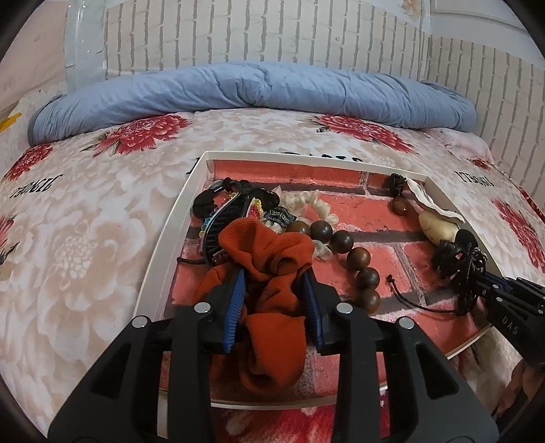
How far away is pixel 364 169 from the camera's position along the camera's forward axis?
0.841 feet

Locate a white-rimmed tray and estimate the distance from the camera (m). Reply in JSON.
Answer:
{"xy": [170, 235], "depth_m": 0.143}

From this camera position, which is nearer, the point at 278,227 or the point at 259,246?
the point at 259,246

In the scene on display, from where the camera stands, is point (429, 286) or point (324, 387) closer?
point (324, 387)

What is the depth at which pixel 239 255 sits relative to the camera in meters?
0.115

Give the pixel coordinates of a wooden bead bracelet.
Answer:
(354, 252)

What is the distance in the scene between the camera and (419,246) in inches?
7.41

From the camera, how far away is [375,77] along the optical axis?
0.628 meters

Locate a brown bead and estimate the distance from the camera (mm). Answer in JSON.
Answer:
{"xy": [399, 204], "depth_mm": 229}

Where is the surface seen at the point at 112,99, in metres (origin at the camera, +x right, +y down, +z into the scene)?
(-0.495, -0.364, 0.431)

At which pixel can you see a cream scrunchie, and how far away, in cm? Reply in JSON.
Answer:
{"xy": [313, 204], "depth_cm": 17.8}

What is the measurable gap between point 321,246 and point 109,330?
0.174 m

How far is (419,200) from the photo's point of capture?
0.696 ft

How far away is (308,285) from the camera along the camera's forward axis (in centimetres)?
9.6

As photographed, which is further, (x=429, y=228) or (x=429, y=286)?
(x=429, y=228)

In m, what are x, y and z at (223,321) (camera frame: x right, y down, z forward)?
(-0.019, 0.040, 0.073)

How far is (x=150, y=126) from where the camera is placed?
0.417 m

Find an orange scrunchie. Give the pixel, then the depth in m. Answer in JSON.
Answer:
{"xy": [269, 249], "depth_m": 0.115}

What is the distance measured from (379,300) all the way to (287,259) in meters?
0.078

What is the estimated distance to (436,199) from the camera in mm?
243

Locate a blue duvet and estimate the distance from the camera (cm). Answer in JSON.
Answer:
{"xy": [259, 92], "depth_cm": 52.3}

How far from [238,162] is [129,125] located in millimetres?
448

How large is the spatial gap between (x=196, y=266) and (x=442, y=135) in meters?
0.907
